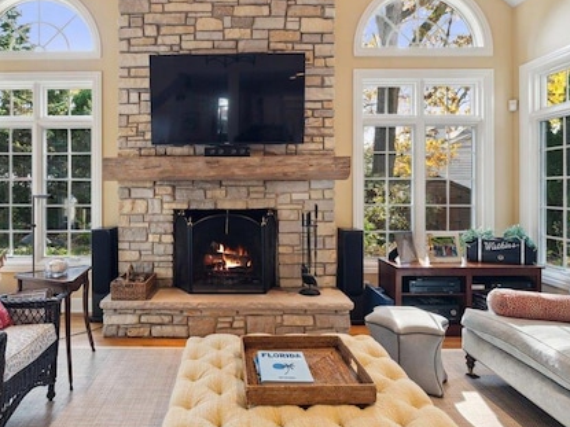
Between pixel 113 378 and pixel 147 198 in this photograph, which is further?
pixel 147 198

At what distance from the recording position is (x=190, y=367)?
2220mm

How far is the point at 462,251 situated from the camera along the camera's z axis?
5.08 m

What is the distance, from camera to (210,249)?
4.27m

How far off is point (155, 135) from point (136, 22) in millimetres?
1167

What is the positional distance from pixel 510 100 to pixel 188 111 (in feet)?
11.3

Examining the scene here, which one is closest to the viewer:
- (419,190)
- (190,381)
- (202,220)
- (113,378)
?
(190,381)

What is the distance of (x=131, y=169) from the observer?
4004 millimetres

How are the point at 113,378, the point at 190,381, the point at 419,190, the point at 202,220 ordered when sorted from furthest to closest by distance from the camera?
the point at 419,190
the point at 202,220
the point at 113,378
the point at 190,381

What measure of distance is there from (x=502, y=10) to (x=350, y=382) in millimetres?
4589

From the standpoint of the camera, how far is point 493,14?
193 inches

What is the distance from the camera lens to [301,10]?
4.27 m

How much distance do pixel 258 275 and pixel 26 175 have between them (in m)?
2.85

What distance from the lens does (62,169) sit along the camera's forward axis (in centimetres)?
458

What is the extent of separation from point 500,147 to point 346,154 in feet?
5.46

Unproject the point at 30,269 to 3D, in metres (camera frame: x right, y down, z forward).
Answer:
(-2.76, 0.62, 4.45)

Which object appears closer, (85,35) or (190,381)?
(190,381)

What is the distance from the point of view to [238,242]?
4316mm

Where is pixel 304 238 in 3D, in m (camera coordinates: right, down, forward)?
(0.18, 0.24, 4.45)

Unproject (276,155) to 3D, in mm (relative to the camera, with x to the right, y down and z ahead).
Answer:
(-93, -574, 4267)

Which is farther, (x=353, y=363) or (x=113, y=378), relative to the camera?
(x=113, y=378)

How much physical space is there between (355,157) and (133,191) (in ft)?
7.81

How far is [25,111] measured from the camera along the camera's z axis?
14.8 ft
